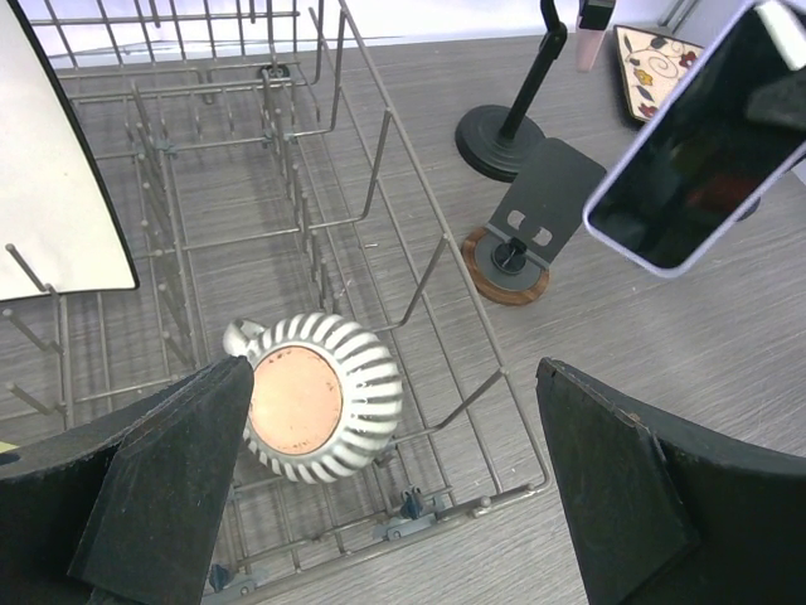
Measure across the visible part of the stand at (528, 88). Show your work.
Actual size ≈ 15.7 cm
Endpoints: (474, 169), (567, 32)
Apparent size = √((567 − 474)² + (169 − 32)²) = 166 px
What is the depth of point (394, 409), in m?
0.284
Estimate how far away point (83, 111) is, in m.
0.474
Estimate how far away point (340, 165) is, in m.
0.517
